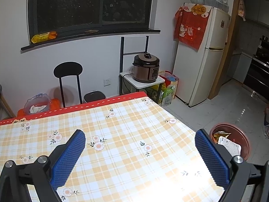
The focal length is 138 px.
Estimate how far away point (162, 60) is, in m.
1.953
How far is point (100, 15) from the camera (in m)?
1.253
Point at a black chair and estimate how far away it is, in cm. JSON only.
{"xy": [68, 70], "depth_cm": 97.7}
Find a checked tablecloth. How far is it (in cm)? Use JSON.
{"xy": [118, 139], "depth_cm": 49.3}
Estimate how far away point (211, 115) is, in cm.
176.5
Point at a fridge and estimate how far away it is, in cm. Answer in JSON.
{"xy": [207, 57], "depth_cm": 145.2}
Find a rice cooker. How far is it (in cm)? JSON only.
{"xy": [146, 68], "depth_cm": 134.5}
